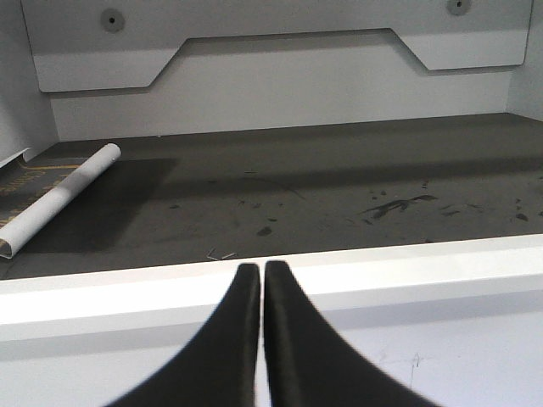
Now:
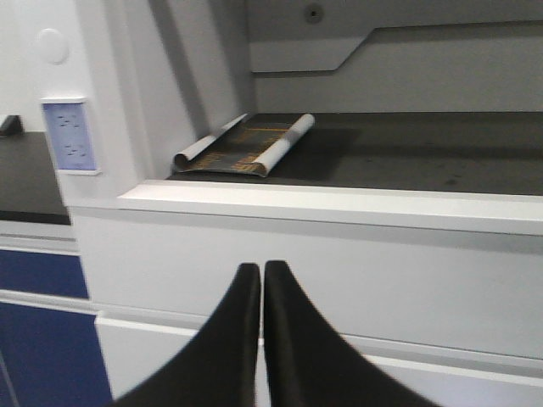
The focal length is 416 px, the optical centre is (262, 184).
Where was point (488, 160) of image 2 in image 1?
[309, 193]
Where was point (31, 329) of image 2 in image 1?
out of view
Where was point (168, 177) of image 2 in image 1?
out of view
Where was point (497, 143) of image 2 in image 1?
[320, 167]
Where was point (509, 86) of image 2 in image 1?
[331, 99]
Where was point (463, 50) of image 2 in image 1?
[283, 63]
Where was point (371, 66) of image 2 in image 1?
[189, 82]
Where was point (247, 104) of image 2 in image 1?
[35, 134]
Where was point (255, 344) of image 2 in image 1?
on the gripper
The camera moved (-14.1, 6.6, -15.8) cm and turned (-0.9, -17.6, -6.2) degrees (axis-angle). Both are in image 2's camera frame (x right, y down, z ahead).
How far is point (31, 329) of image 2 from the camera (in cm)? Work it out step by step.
Match in image 1: out of view, so can't triangulate
Depth by eye ~ 99.3 cm
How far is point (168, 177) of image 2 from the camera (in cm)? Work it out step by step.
Match in image 1: out of view, so can't triangulate
Depth by eye ~ 74.6 cm
